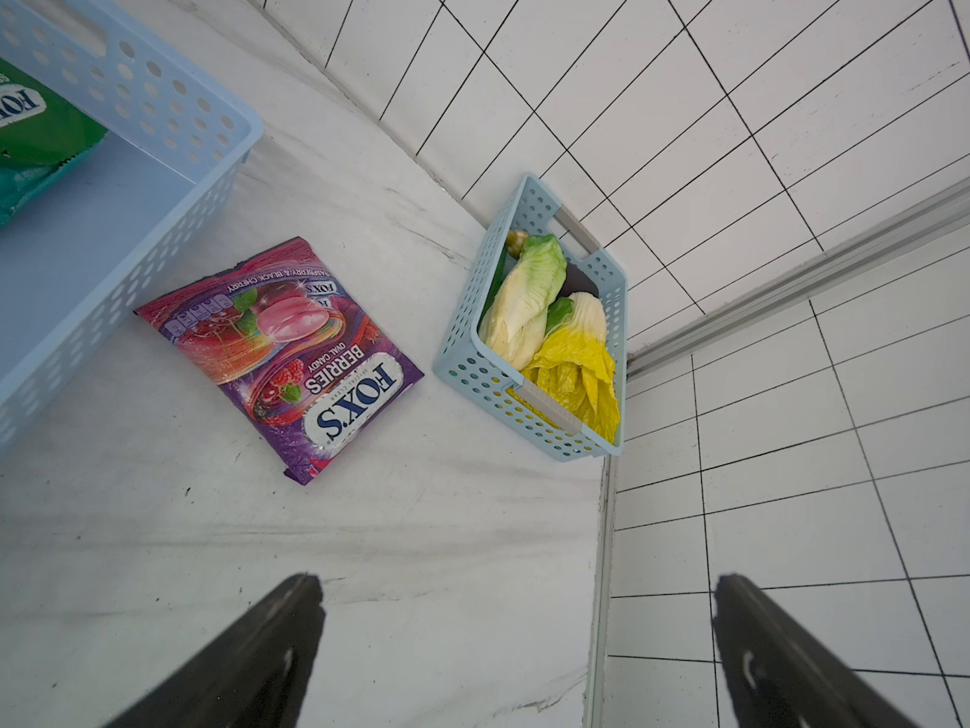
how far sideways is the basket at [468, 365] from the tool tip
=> 1.9 in to the left
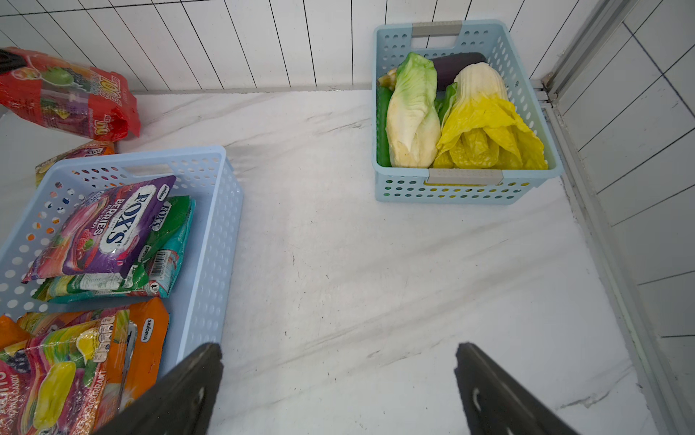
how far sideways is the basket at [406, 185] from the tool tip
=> 3.4 in to the right
